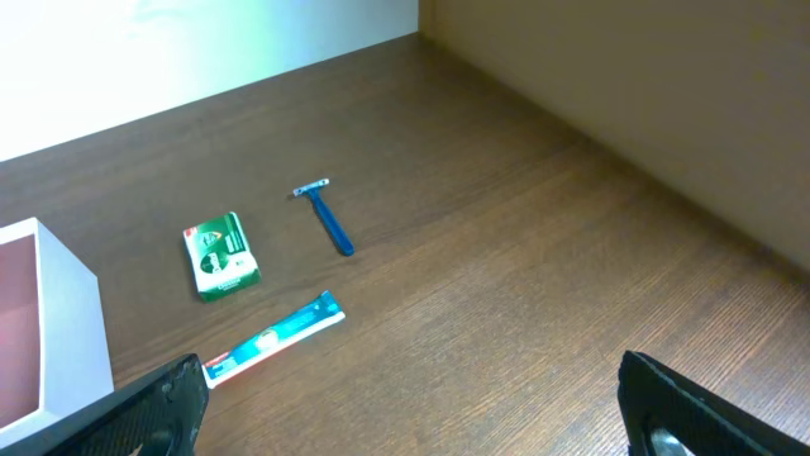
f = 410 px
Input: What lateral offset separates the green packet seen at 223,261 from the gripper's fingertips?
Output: 17.7 cm left
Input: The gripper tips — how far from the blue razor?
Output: 42.5 cm
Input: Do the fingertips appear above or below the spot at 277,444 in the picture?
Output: above
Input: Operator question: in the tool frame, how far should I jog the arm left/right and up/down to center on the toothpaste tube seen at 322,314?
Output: 7.6 cm left, then 16.2 cm down
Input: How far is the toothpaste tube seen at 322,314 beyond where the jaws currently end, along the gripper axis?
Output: 24.2 cm
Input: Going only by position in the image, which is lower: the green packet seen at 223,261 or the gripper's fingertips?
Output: the gripper's fingertips
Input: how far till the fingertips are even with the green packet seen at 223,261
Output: 27.9 cm
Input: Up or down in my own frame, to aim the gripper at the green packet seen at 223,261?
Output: down
